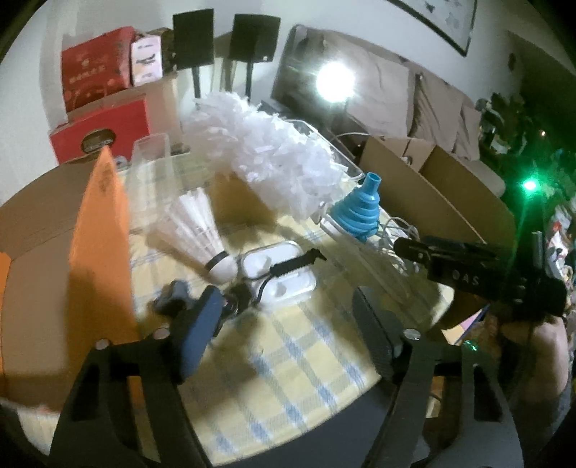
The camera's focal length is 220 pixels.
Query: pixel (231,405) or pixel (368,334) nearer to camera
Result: pixel (368,334)
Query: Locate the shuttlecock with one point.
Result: (202,234)
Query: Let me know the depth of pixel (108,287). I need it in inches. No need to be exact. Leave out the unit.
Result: 5
